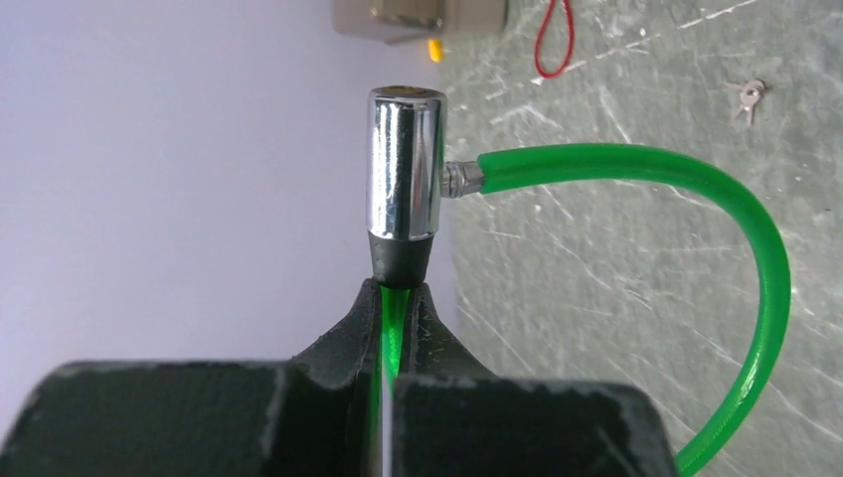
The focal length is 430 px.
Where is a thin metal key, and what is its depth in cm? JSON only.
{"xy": [754, 88], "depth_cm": 35.9}
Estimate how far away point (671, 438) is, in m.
0.48
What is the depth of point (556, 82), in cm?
56.3
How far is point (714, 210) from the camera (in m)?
0.41
